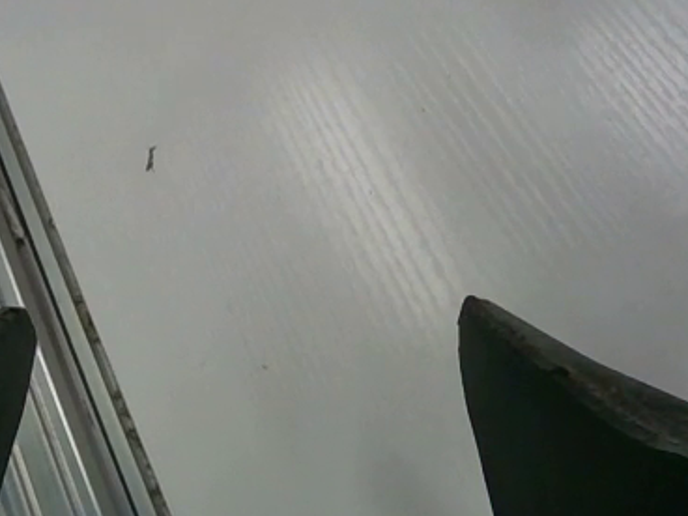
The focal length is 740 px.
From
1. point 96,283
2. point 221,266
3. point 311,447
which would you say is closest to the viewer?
point 311,447

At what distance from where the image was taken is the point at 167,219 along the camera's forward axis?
1.113 feet

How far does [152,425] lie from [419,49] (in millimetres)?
203

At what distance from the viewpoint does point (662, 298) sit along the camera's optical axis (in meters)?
0.245

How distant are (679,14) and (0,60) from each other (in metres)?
0.342

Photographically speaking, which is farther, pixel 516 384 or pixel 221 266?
pixel 221 266

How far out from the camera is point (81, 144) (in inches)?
14.50

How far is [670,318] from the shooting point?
244 mm

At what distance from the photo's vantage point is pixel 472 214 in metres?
0.274

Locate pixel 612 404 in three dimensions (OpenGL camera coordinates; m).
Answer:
(0.033, -0.018, -0.095)

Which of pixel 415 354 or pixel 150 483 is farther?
pixel 150 483

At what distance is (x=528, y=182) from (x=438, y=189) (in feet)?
0.108

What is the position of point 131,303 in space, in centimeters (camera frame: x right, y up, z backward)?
(-10.2, -2.2, -34.7)

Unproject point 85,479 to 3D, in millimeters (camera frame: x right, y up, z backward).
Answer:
(-126, -108, -354)

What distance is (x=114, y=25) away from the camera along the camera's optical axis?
36.2cm

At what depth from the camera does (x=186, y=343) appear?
33.1cm

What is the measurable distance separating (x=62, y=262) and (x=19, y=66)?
0.382ft

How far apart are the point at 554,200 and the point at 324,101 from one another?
0.332 feet

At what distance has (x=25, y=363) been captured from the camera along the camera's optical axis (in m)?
0.140

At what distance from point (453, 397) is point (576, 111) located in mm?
109

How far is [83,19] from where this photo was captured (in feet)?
1.223

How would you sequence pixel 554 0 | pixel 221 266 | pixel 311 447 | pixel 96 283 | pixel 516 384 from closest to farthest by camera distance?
1. pixel 516 384
2. pixel 554 0
3. pixel 311 447
4. pixel 221 266
5. pixel 96 283

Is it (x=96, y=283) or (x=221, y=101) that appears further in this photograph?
(x=96, y=283)
